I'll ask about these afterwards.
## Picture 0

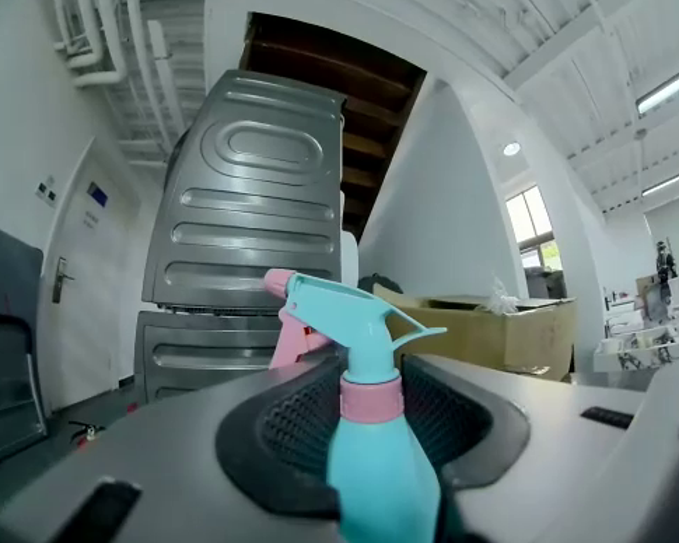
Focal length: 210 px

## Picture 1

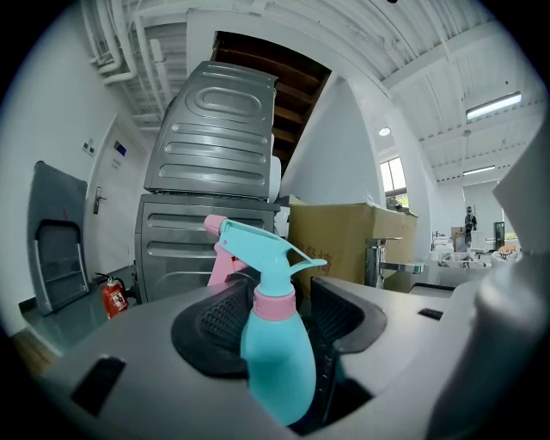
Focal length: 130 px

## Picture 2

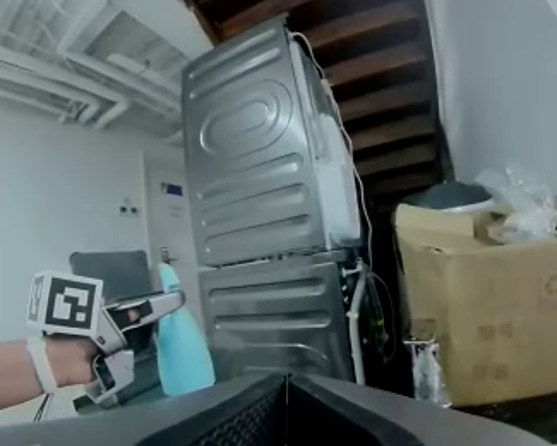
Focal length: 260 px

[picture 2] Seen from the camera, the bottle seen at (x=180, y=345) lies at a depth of thirty-four centimetres.
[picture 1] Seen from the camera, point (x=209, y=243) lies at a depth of forty centimetres.
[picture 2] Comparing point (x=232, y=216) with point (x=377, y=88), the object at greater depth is point (x=377, y=88).
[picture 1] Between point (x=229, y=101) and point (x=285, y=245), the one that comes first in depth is point (x=285, y=245).
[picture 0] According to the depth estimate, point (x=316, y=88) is sixty-five centimetres from the camera.
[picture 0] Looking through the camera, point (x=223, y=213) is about forty-seven centimetres away.
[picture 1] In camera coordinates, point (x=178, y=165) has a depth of thirty-eight centimetres.
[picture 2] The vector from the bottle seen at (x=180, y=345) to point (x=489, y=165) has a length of one hundred sixty-nine centimetres.
